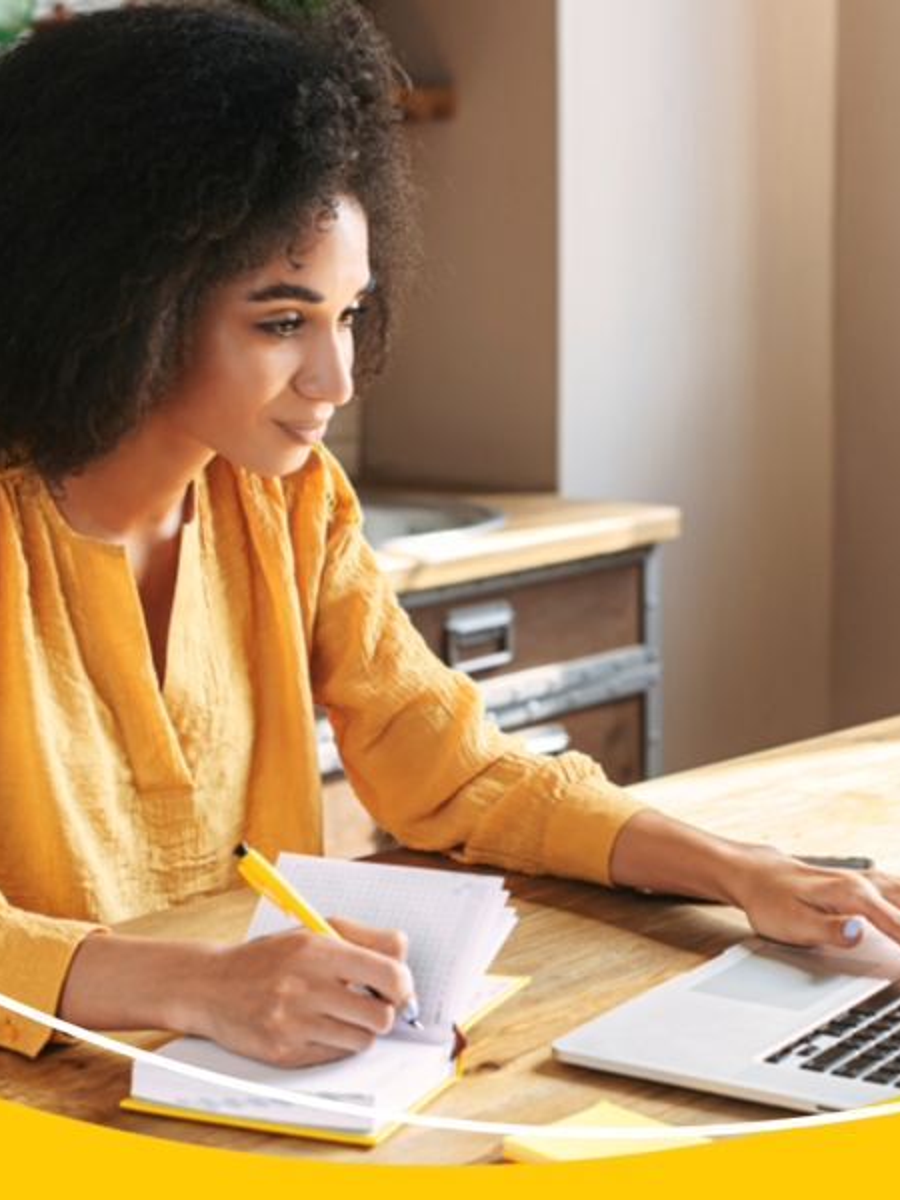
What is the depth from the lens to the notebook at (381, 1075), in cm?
108.9
